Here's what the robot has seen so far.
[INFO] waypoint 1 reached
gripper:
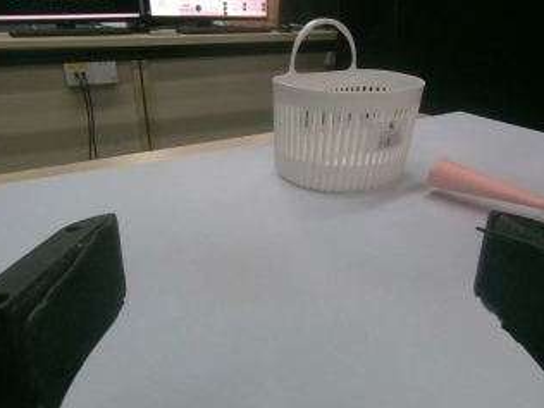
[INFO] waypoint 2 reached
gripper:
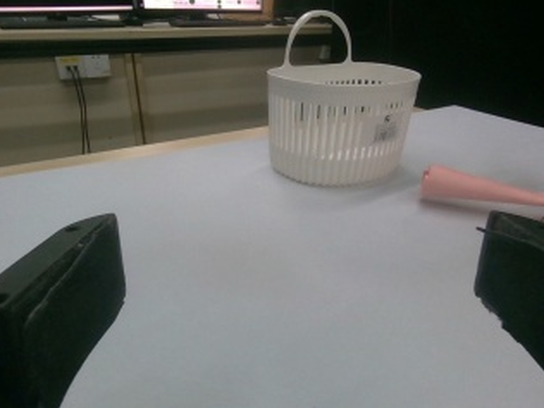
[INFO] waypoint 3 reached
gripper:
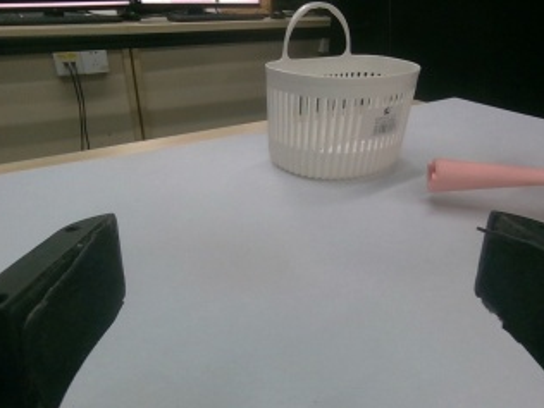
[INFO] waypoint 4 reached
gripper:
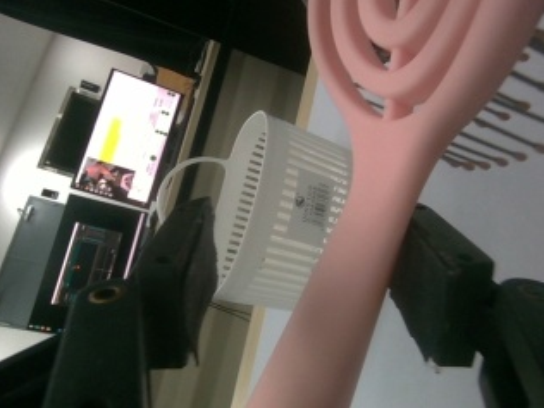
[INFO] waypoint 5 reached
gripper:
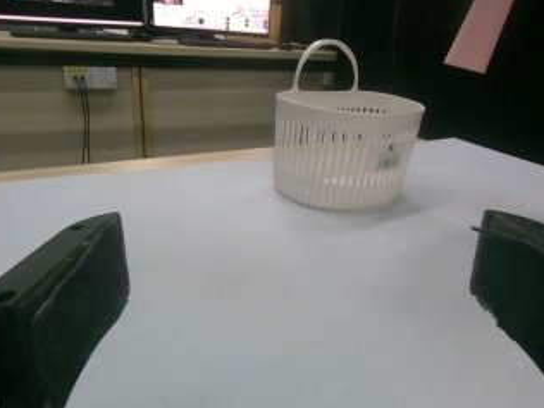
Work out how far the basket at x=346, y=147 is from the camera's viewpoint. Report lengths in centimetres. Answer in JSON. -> {"estimate_cm": 34.2}
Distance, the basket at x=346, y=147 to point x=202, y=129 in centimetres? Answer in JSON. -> {"estimate_cm": 132.8}
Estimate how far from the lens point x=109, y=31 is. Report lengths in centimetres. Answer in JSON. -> {"estimate_cm": 157.8}
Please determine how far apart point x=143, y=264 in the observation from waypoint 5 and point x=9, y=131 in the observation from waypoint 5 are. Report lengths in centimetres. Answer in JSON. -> {"estimate_cm": 127.6}
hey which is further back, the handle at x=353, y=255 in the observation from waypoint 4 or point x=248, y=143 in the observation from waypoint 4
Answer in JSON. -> {"estimate": "point x=248, y=143 in the observation from waypoint 4"}
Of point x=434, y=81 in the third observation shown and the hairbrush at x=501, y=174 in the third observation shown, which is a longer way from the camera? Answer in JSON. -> {"estimate": "point x=434, y=81 in the third observation shown"}
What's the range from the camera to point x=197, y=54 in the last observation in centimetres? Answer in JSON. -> {"estimate_cm": 140.6}
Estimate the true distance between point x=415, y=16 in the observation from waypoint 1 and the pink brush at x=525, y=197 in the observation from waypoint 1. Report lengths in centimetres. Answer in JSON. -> {"estimate_cm": 118.5}
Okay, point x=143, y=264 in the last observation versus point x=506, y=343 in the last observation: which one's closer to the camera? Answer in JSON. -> {"estimate": "point x=506, y=343 in the last observation"}
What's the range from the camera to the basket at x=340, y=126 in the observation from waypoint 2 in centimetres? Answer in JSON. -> {"estimate_cm": 33.8}
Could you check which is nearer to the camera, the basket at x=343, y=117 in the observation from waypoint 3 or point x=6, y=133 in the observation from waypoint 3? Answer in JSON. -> {"estimate": "basket at x=343, y=117 in the observation from waypoint 3"}
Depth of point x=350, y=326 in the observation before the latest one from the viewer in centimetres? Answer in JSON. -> {"estimate_cm": 8.4}
